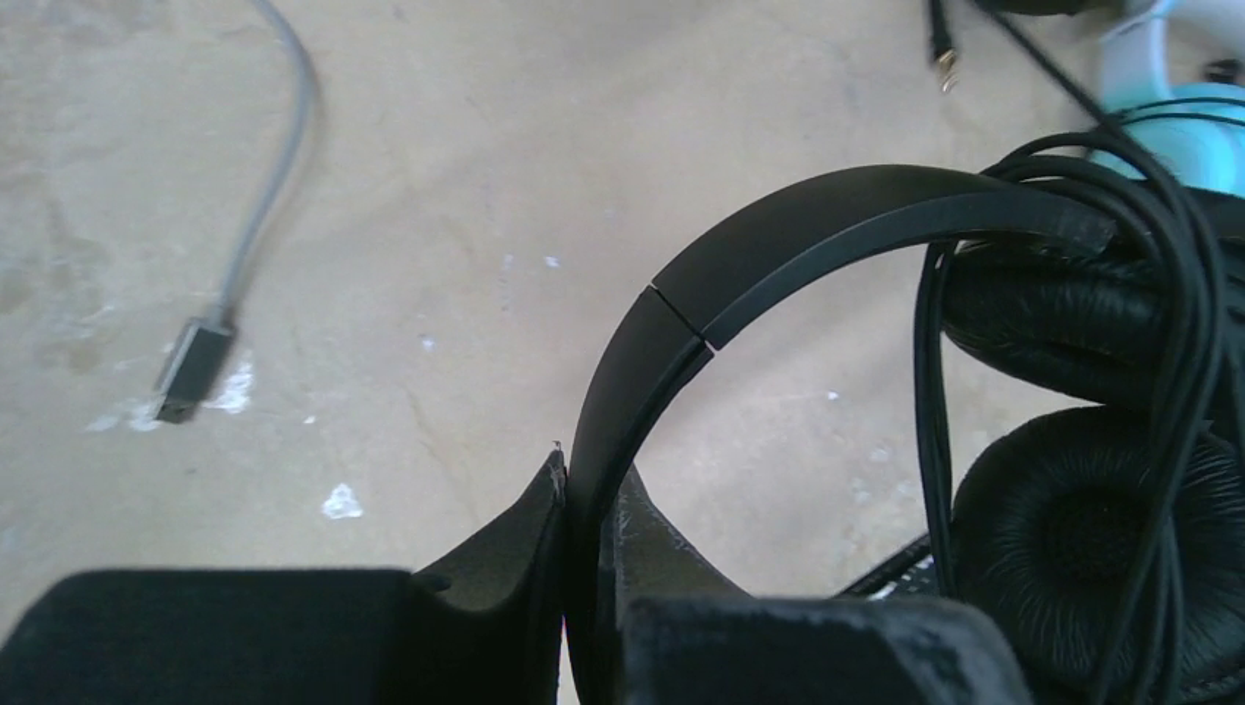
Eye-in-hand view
If a scanner read the photo column by column starting from the left, which would it reach first: the plug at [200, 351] or the black headphones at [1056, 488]? the plug
To bring the camera into contact with one of the black headphones or the plug, which needs less travel? the black headphones
If an editor dragged the two together until they overlapped, respecting occlusion by depth, which of the black headphones or the plug would get covered? the plug
Would a gripper moving from the black headphones to the plug need to go leftward in the frame? yes
